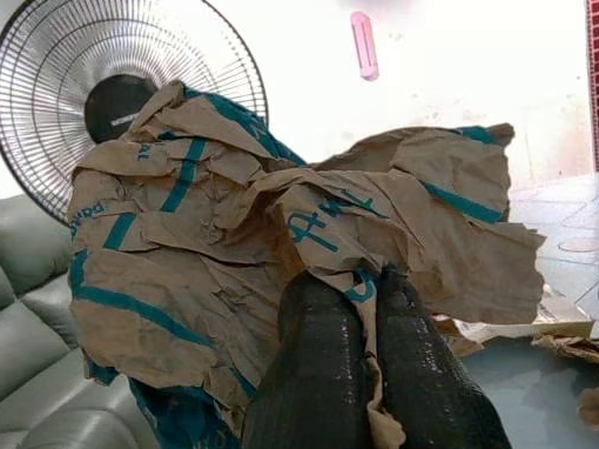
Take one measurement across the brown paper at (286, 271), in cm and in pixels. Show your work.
Physical size ≈ 12.0 cm
Opposite edges: (74, 234), (533, 316)
Apparent size = √((533 - 74)² + (316 - 234)²) = 466 px
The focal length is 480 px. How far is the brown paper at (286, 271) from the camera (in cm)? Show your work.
Distance = focal length × physical size / apparent size = 480 × 12.0 / 466 = 12.4 cm
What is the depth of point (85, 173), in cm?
13.2
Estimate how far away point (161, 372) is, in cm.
9.9
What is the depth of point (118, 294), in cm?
11.0
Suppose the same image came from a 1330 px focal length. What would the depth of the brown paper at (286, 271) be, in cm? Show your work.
Distance = focal length × physical size / apparent size = 1330 × 12.0 / 466 = 34.2 cm
